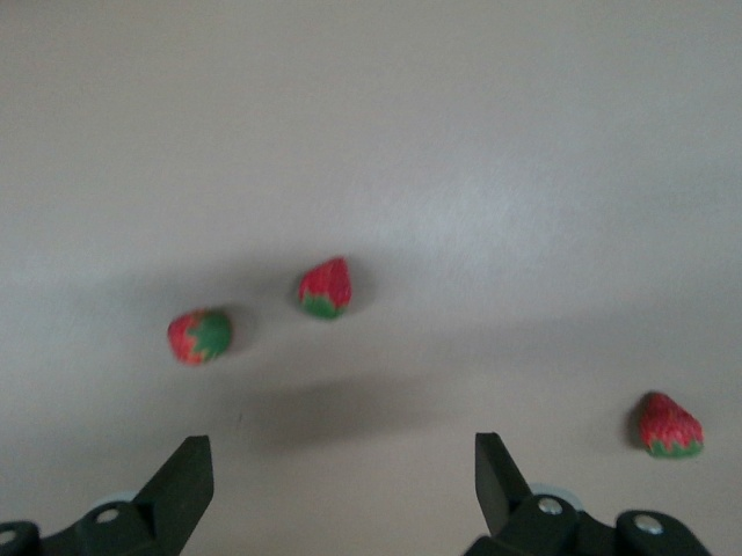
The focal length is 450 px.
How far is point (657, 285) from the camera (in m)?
0.270
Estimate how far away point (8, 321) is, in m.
0.267
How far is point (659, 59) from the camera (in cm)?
26.2
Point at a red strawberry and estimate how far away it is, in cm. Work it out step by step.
Pixel: (670, 431)
Endpoints: (671, 399), (671, 456)
Span in pixels = 456 - 399 = 57 px
Actual span ~ 3.3 cm
Distance from the camera = focal length * actual span / span in pixels = 450 * 3.3 / 57 = 26.1 cm
